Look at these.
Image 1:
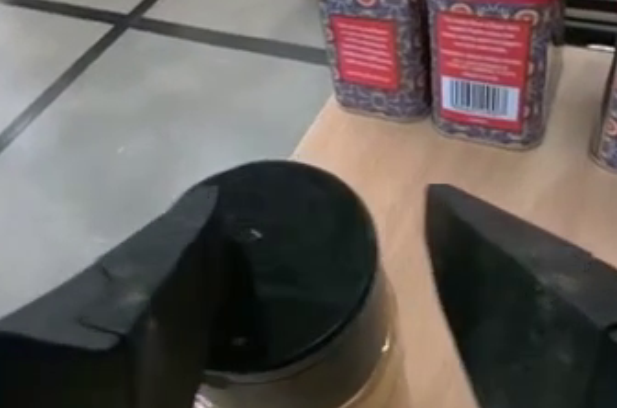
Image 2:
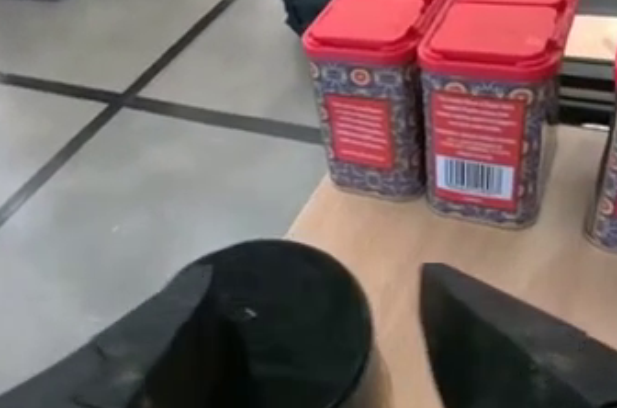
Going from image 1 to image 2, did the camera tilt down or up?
Up.
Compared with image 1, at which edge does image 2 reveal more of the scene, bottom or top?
Top.
